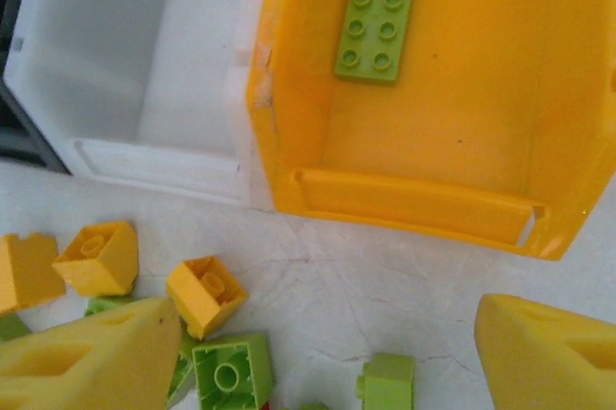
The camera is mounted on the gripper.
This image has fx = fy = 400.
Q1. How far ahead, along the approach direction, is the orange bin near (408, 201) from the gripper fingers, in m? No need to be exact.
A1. 0.07 meters from the fingertips.

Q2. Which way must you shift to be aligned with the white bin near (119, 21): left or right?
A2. The answer is left.

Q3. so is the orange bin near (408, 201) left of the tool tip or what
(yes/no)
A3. No.

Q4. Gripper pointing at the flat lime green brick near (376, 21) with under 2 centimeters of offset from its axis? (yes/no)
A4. No.

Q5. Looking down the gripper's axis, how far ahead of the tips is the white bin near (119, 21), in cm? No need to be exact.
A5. 17 centimeters.

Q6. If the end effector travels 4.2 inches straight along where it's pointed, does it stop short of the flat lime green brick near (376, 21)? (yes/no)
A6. Yes.

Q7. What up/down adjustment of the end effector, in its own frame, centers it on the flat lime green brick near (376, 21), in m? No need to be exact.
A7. You'd move 0.05 meters up.

